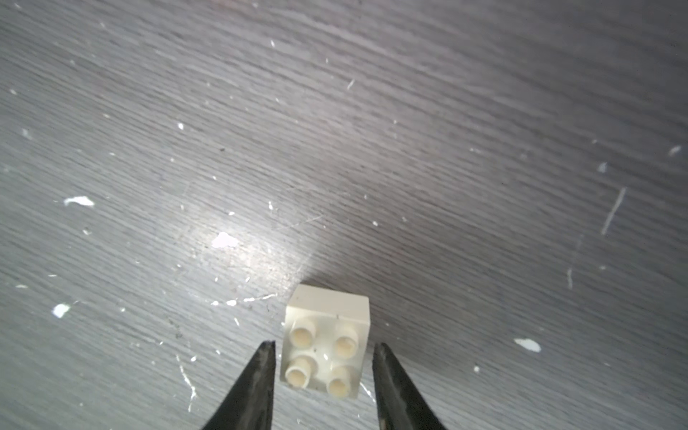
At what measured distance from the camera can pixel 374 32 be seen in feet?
0.28

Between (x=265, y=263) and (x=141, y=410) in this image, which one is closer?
(x=265, y=263)

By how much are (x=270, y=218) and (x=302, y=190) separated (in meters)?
0.02

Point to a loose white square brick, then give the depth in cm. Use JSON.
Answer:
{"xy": [327, 309], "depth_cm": 8.9}

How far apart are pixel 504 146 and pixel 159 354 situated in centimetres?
17.9

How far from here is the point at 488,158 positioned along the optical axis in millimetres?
88

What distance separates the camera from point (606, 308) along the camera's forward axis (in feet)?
0.30

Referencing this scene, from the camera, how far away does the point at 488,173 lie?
89 millimetres

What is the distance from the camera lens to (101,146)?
0.11m

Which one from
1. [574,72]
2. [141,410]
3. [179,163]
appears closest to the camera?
[574,72]

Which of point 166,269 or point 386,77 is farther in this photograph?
point 166,269

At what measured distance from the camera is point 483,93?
0.278 feet

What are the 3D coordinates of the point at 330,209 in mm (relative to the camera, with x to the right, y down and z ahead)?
(-2, -3, 99)

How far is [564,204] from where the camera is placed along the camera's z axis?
0.09m

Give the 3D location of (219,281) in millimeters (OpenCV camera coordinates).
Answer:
(-53, 28, 111)

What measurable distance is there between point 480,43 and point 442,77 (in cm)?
1.5

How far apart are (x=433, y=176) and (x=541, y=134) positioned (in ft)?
0.12

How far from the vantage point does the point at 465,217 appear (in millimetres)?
92
